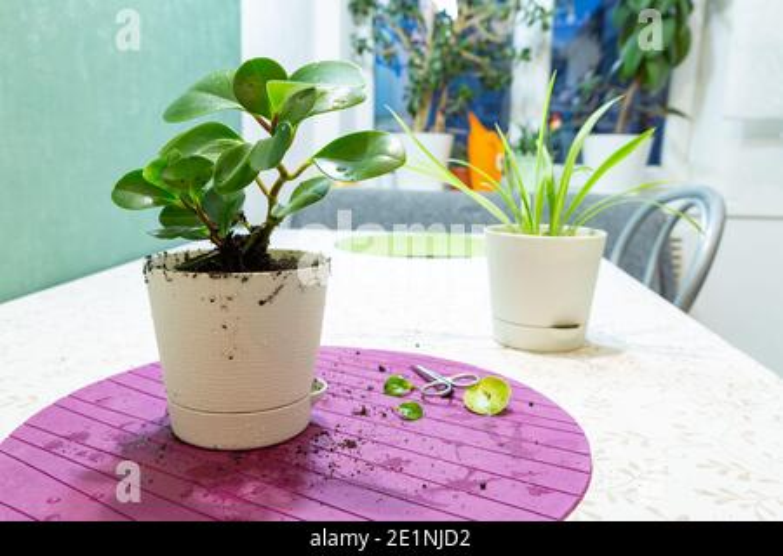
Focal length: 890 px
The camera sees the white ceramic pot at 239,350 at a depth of 641mm.
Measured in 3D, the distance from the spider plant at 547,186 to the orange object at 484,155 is 1296mm.
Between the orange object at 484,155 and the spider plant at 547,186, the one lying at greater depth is the orange object.
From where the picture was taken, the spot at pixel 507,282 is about 903mm away.
